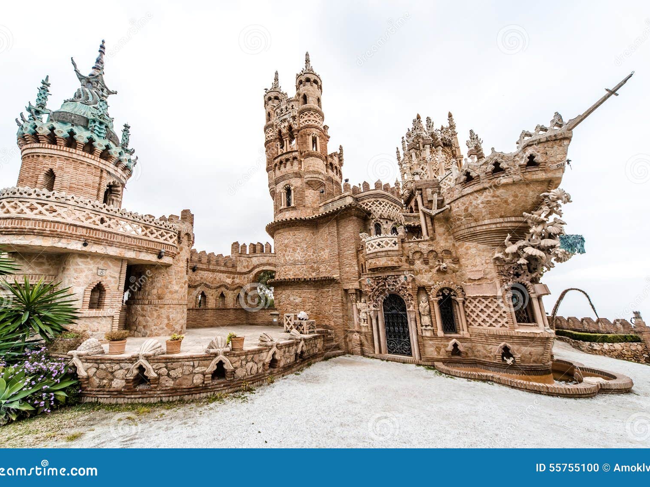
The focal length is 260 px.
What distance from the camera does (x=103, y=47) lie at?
51.2ft

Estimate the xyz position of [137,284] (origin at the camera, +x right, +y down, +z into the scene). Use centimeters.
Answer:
(-957, 208, 1281)

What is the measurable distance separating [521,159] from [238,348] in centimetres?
1211

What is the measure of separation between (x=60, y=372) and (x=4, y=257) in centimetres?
535

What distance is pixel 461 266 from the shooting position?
1155 cm

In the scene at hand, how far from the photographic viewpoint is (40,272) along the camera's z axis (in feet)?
31.5

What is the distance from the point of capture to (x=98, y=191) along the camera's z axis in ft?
40.9

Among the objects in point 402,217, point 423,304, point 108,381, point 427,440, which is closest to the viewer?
point 427,440

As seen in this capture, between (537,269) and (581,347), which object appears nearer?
(537,269)

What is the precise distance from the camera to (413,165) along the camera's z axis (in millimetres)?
24248

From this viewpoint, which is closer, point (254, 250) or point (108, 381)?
point (108, 381)

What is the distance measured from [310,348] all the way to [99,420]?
751 cm

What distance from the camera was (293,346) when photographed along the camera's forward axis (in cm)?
1050

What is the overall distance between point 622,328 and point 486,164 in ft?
52.5

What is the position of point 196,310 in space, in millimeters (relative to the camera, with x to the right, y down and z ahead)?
(-10362, 5372, 20369)

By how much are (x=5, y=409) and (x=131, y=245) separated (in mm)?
6414

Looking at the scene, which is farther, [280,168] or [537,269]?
[280,168]

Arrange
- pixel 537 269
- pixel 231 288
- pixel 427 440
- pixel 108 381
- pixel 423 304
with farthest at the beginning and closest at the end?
pixel 231 288
pixel 423 304
pixel 537 269
pixel 108 381
pixel 427 440

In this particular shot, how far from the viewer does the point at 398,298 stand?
13.2 metres

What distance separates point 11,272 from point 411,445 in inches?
498

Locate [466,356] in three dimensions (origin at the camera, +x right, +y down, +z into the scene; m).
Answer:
(5.99, 4.81, 11.03)

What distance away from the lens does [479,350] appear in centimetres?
1070

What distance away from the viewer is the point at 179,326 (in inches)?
514
